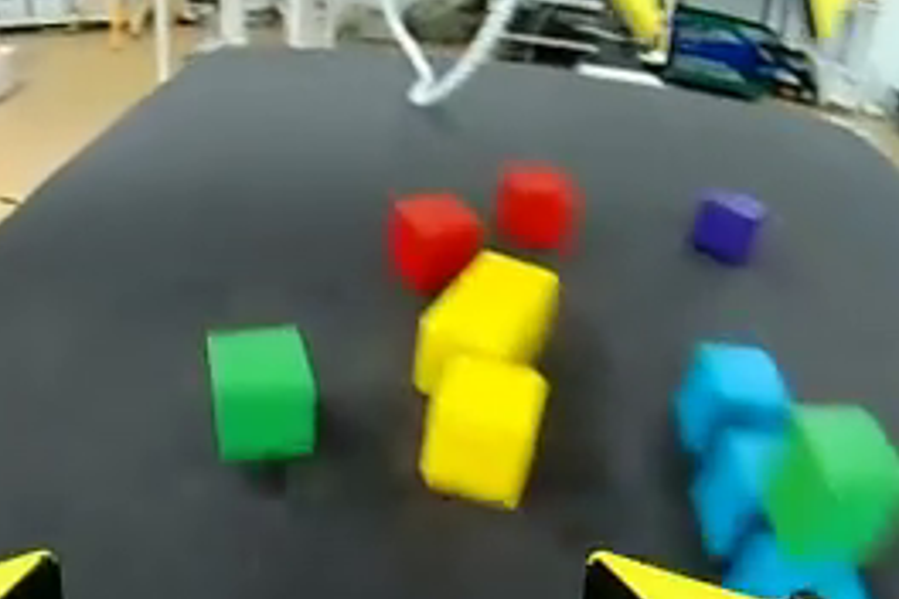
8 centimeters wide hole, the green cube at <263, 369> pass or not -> yes
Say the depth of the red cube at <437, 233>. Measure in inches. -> About 12.0 inches.
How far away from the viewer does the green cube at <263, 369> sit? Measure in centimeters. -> I'd say 22.0 centimeters.
